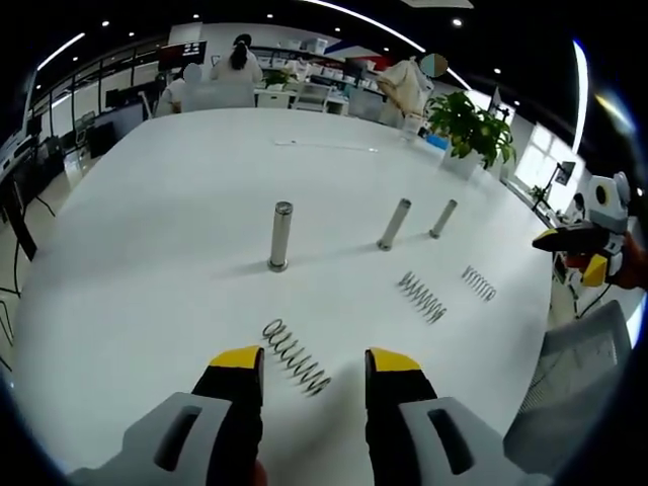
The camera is 136 millimetres above the table.
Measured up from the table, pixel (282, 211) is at 58 millimetres.
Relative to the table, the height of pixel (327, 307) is 0 millimetres.
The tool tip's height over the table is 17 millimetres.
